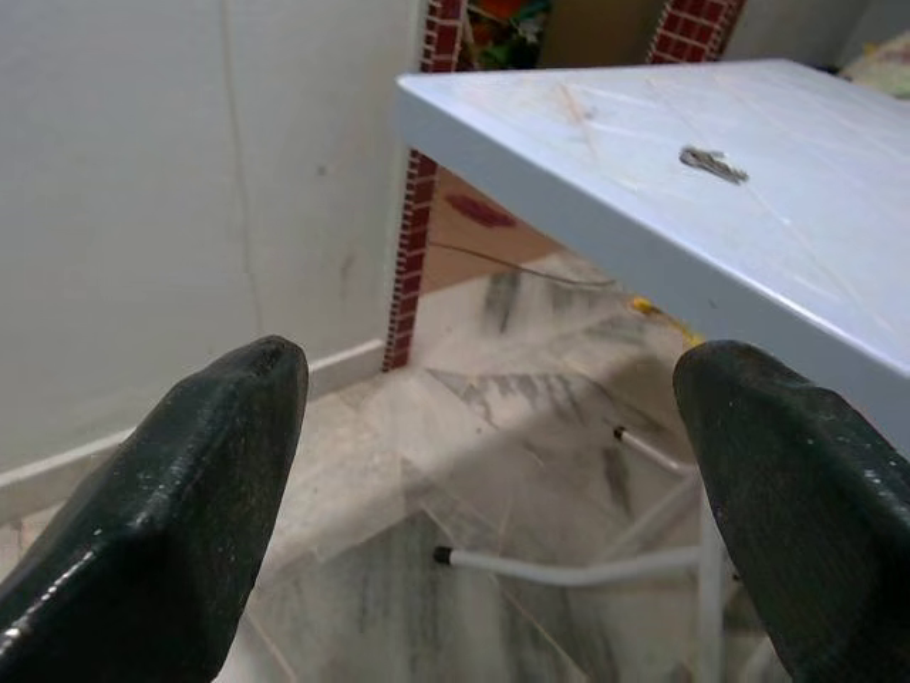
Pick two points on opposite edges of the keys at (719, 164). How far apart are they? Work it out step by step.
True size ≈ 4.9 cm
Edge pixels: (682, 150), (747, 176)
Apparent size = √((747 - 682)² + (176 - 150)²) = 70 px
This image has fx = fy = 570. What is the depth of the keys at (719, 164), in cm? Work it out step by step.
Depth = focal length × true size / apparent size = 570 × 4.9 / 70 = 39.9 cm
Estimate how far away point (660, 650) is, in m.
0.844
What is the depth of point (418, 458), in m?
1.038
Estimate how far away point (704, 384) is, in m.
0.092
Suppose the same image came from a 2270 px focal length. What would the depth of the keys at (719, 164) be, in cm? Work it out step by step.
Depth = focal length × true size / apparent size = 2270 × 4.9 / 70 = 158.9 cm
